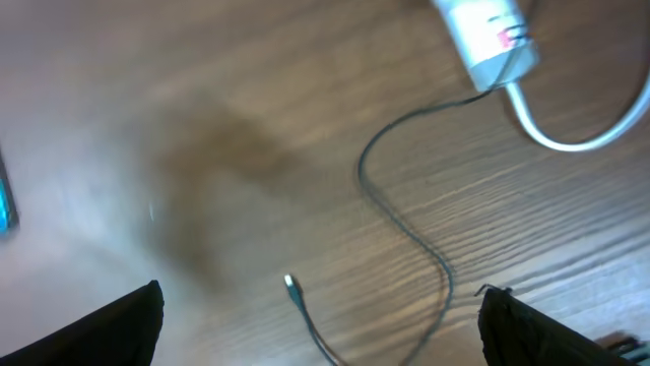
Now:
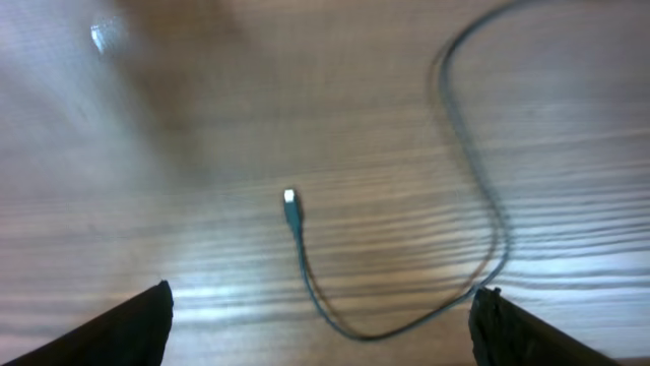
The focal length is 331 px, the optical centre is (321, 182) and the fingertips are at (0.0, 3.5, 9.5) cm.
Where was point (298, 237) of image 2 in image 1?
[302, 310]
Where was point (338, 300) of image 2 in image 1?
[345, 352]
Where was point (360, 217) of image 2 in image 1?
[341, 281]
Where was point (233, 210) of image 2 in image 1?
[252, 300]
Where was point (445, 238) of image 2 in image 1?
[406, 281]
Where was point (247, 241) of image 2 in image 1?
[267, 321]
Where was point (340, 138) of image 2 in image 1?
[312, 232]
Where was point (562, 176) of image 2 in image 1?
[465, 215]
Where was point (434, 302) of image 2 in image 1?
[417, 335]
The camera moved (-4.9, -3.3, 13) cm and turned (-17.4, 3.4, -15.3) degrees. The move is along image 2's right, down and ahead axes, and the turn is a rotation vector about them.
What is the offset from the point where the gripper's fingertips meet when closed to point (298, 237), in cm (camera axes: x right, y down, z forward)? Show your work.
In image 1: (302, 310)
Lens distortion: small
Corrected for the turn = (302, 310) rotated by (17.4, -3.4, 15.3) degrees = (266, 194)
Parallax in y = 194 − 237 = -43 px
Pixels from centre = 194 − 182 = 12 px
Depth = (focal length × move down − pixels from centre × move ahead) / parallax = (331 × (-3.3) − 12 × 13) / (-43) = (-1092.3 − 156) / (-43) = -1248.3 / (-43) = 29.0 cm
Right of the camera = (x − centre x) × depth / focal length = (298 − 321) × 29.0 / 331 = -2.0 cm
Down from the camera = (y − centre y) × depth / focal length = (237 − 182) × 29.0 / 331 = 4.8 cm
Offset = (right, down, depth) − fingertips = (-2.0, 4.8, 29.0) − (0.0, 3.5, 9.5) = (-2.0, 1.3, 19.5) cm
Would closing now pinch that exact spot? no
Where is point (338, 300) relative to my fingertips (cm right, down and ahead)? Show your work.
In image 1: (345, 352)
Lens distortion: small
Corrected for the turn = (345, 352) rotated by (17.4, -3.4, 15.3) degrees = (295, 238)
Parallax in y = 238 − 300 = -62 px
Pixels from centre = 238 − 182 = 56 px
Depth = (focal length × move down − pixels from centre × move ahead) / parallax = (331 × (-3.3) − 56 × 13) / (-62) = (-1092.3 − 728) / (-62) = -1820.3 / (-62) = 29.4 cm
Right of the camera = (x − centre x) × depth / focal length = (338 − 321) × 29.4 / 331 = 1.5 cm
Down from the camera = (y − centre y) × depth / focal length = (300 − 182) × 29.4 / 331 = 10.5 cm
Offset = (right, down, depth) − fingertips = (1.5, 10.5, 29.4) − (0.0, 3.5, 9.5) = (1.5, 7.0, 19.9) cm
Would closing now pinch that exact spot? no
